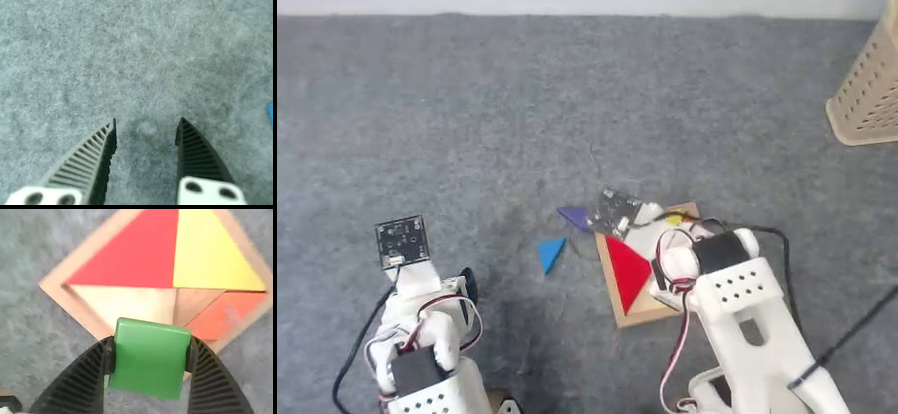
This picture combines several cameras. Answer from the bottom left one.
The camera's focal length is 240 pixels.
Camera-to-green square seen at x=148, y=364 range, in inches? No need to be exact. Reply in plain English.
Depth: 5 inches.

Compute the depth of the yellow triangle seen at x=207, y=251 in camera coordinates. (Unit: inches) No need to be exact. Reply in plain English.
It's about 6 inches away.

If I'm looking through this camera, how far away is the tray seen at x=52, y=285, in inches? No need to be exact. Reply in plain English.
I'd estimate 6 inches.

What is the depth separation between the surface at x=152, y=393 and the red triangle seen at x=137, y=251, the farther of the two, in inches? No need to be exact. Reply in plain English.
I'd say 1 inch.

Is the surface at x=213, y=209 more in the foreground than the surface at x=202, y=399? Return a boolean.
false

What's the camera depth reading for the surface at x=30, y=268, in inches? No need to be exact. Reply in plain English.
Roughly 6 inches from the viewpoint.

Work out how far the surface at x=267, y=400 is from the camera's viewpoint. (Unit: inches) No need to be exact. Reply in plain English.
About 9 inches.

